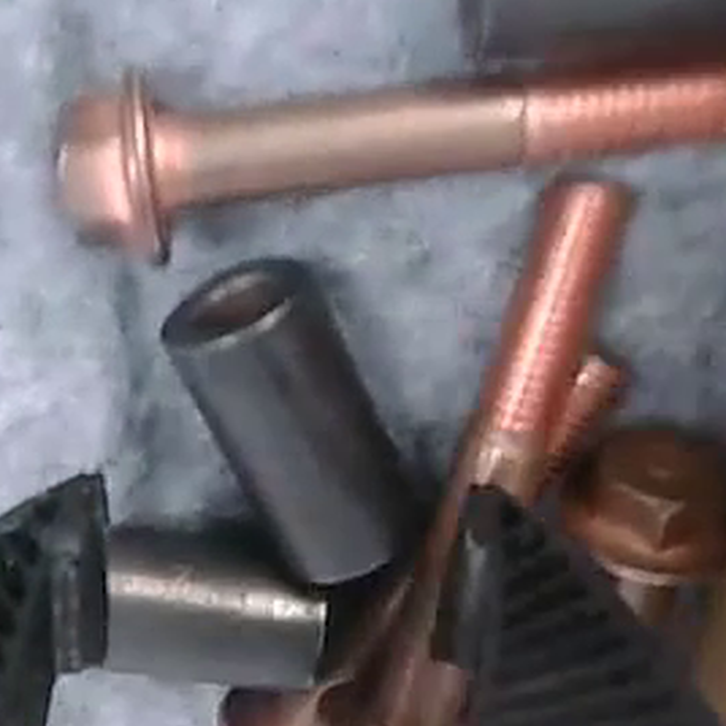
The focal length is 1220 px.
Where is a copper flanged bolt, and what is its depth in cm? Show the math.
Position in the image: (651, 499)
Edge pixels: (605, 440), (718, 575)
Apparent size = sqrt((718 - 605)^2 + (575 - 440)^2) = 176 px
True size ≈ 1.9 cm
Distance from the camera = focal length * true size / apparent size = 1220 * 1.9 / 176 = 13.2 cm
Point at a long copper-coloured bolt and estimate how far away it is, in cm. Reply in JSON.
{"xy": [394, 716], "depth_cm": 14.5}
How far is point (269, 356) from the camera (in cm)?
13.0
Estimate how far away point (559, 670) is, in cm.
10.0
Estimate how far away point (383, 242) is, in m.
0.138
